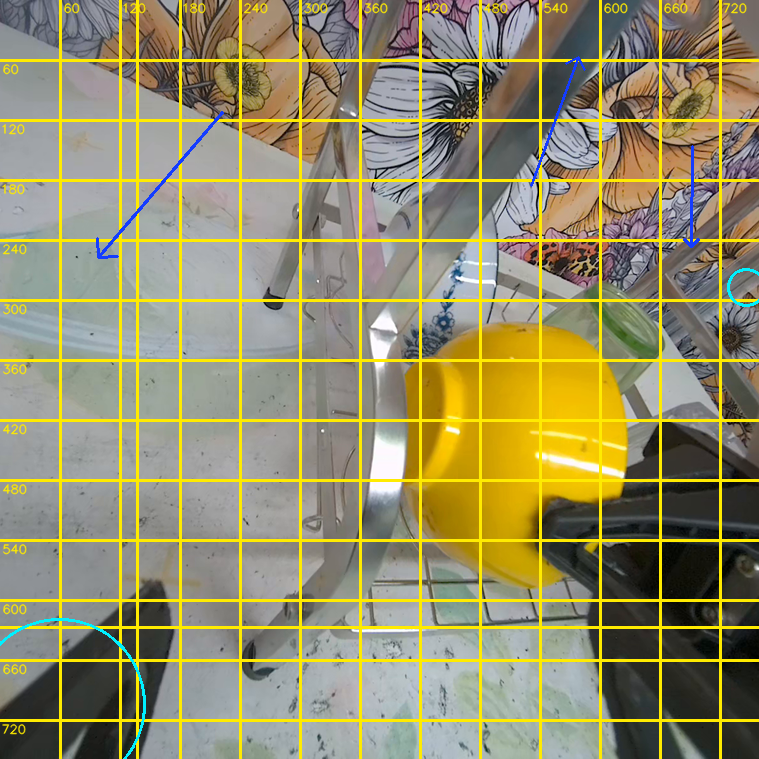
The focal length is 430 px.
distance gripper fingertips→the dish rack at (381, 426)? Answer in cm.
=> 4
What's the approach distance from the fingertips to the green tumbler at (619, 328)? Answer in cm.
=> 19
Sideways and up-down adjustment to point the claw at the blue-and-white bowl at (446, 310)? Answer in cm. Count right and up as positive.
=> 4, 1
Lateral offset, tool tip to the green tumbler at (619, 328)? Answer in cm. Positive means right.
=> 16
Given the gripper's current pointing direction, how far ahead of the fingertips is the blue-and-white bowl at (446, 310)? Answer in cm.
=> 16
